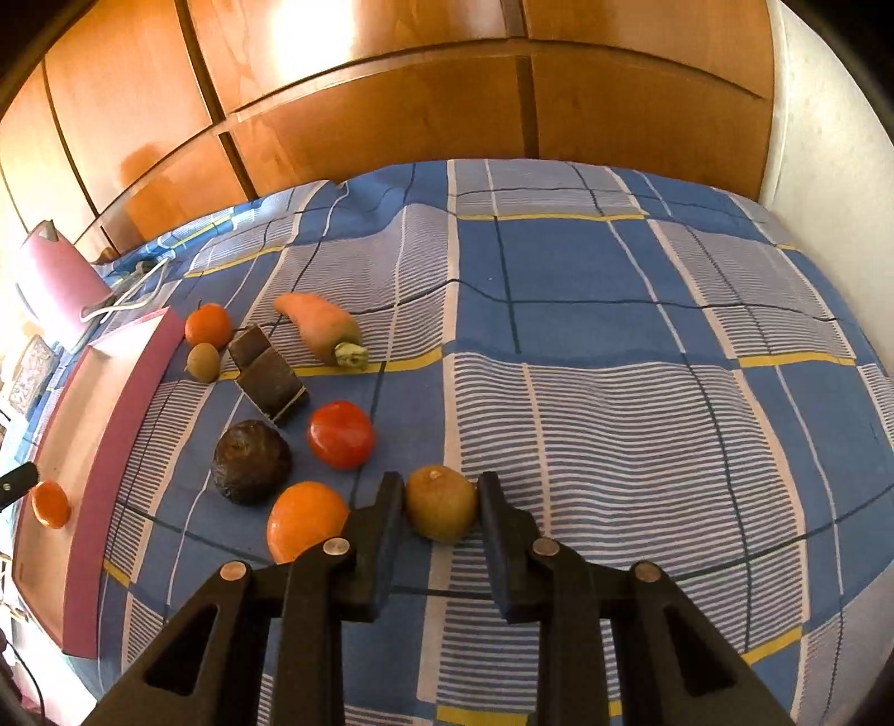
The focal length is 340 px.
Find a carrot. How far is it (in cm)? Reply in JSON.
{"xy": [327, 329], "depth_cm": 16.9}
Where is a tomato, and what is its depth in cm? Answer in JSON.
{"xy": [339, 432], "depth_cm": 13.5}
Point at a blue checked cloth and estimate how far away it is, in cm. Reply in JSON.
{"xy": [628, 344], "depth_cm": 16.2}
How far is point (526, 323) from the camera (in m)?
0.181
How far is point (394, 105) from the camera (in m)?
0.294
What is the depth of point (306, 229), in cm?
29.3
